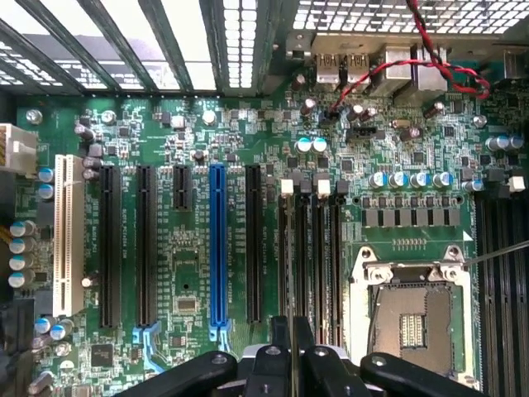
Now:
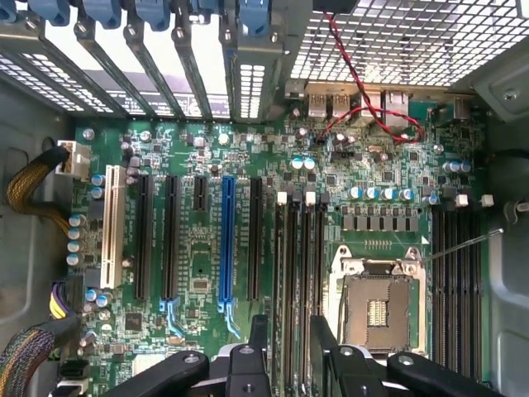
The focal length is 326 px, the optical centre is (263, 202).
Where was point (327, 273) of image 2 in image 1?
[347, 283]
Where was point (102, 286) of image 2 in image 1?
[55, 314]
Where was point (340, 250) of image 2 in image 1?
[363, 252]
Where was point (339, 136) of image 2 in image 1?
[356, 108]
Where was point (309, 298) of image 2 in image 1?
[326, 316]
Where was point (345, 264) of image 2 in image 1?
[369, 270]
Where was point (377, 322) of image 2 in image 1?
[412, 342]
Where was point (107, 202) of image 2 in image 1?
[59, 203]
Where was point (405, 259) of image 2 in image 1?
[444, 261]
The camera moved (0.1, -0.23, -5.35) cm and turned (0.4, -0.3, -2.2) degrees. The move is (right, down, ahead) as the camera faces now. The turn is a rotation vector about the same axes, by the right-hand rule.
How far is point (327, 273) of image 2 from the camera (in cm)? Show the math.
Match in image 1: (347, 283)
Lens distortion: small
Without the rotation = (347, 283) rotated by (-0.4, 0.3, 2.2) degrees = (346, 289)
Disparity in x = 346 - 327 = 19 px
Pixels from centre = 346 - 263 = 83 px
Depth = (focal length · move right - pixels from centre · move ahead) / disparity = (326 · 0.1 - 83 · (-5.35)) / 19 = (32.6 - (-444.05)) / 19 = 476.65 / 19 = 25.1 cm
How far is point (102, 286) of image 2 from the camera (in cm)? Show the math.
Match in image 1: (55, 314)
Lens distortion: small
Without the rotation = (55, 314) rotated by (-0.4, 0.3, 2.2) degrees = (53, 308)
Disparity in x = 53 - 102 = -49 px
Pixels from centre = 53 - 263 = -210 px
Depth = (focal length · move right - pixels from centre · move ahead) / disparity = (326 · 0.1 - (-210) · (-5.35)) / (-49) = (32.6 - 1123.5) / (-49) = -1090.9 / (-49) = 22.3 cm
